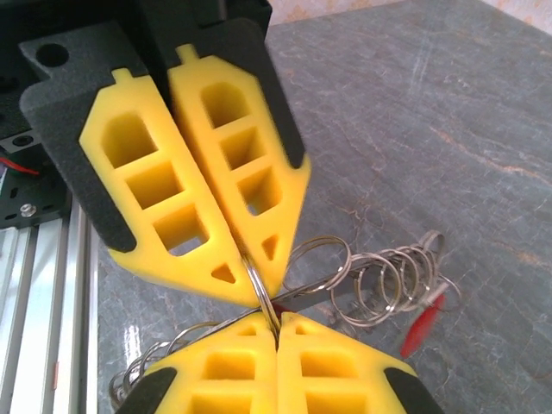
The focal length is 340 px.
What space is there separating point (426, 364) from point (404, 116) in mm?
294

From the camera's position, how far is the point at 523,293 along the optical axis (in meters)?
0.268

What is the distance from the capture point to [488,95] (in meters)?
0.443

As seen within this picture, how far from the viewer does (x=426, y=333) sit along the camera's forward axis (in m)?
0.247

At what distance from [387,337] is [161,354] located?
16.9 cm

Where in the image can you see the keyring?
(345, 290)

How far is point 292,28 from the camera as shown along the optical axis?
598 millimetres

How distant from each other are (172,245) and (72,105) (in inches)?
1.63

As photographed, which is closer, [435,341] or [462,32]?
[435,341]

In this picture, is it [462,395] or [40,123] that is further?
[462,395]

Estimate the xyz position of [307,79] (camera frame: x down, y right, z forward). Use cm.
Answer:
(-17.9, 4.0, 48.5)

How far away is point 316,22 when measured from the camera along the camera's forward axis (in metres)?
0.609

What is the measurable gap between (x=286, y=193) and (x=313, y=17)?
63.8 centimetres

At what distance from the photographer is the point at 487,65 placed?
1.610 feet

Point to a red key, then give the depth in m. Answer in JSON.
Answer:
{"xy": [421, 326], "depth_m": 0.255}

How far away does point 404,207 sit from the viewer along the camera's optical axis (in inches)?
12.94

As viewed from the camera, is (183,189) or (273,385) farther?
(183,189)

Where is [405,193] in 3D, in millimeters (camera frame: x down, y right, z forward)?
(-11, 128, 340)

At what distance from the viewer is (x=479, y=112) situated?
16.49 inches
